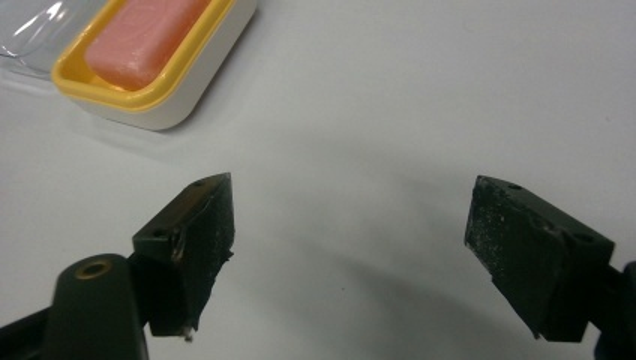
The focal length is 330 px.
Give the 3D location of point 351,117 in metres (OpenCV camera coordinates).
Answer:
(0.020, -0.035, 0.187)

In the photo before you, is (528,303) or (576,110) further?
(576,110)

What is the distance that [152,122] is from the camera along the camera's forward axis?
0.192m

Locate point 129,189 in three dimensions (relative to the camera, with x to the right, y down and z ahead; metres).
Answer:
(-0.113, 0.006, 0.195)

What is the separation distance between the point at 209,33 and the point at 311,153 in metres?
0.098

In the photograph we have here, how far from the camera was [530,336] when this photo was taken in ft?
0.410

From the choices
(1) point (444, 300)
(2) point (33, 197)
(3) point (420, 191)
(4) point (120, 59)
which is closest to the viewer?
(1) point (444, 300)

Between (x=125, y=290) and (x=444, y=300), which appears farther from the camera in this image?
(x=444, y=300)

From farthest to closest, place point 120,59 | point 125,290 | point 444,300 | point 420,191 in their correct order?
1. point 120,59
2. point 420,191
3. point 444,300
4. point 125,290

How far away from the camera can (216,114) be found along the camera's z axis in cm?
20.8

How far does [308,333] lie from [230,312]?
0.038m

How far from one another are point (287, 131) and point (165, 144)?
0.261 feet

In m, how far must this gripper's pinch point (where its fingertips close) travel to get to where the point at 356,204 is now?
0.052

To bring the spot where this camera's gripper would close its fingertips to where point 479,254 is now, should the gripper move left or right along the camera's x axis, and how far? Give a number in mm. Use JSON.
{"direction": "right", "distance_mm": 38}

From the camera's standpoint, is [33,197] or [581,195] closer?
[581,195]

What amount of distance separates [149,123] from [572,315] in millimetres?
207

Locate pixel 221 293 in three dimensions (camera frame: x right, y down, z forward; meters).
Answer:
(-0.046, 0.055, 0.157)

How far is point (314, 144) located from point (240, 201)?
2.01 inches

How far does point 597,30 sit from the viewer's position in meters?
0.180

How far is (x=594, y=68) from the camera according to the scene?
170mm

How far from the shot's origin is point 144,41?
18.9 cm

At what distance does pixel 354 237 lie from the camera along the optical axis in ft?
0.511

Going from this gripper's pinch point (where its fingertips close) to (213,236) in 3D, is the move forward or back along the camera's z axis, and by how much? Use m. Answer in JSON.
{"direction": "back", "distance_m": 0.029}

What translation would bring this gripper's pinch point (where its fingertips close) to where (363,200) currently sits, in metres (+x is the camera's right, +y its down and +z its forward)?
(0.014, 0.004, 0.051)

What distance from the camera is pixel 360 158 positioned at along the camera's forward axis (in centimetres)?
17.4

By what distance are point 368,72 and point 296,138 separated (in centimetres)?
6.1

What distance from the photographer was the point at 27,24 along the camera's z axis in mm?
304
